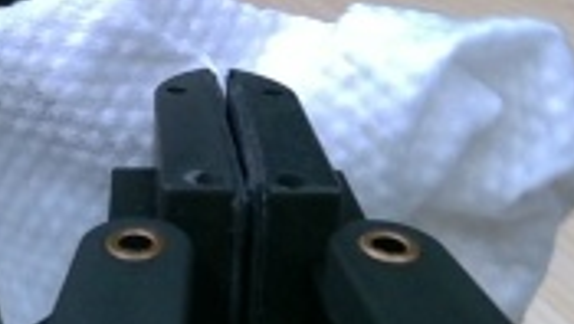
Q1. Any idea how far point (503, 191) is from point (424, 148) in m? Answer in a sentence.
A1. Measured in 3D, the distance from point (503, 191) to point (424, 148) is 0.013 m.

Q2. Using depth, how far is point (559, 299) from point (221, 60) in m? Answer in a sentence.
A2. From point (559, 299) to point (221, 60) it is 0.229 m.

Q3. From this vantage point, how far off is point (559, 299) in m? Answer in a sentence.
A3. Relative to the camera, point (559, 299) sits at a depth of 0.293 m.

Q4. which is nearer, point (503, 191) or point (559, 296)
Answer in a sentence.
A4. Of point (559, 296) and point (503, 191), the one nearer the lens is point (503, 191).

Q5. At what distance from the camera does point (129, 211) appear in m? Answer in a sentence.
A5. Point (129, 211) has a depth from the camera of 0.081 m.

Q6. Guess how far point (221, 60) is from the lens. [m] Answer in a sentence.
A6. The depth of point (221, 60) is 0.099 m.

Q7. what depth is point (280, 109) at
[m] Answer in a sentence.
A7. The range from the camera to point (280, 109) is 0.089 m.

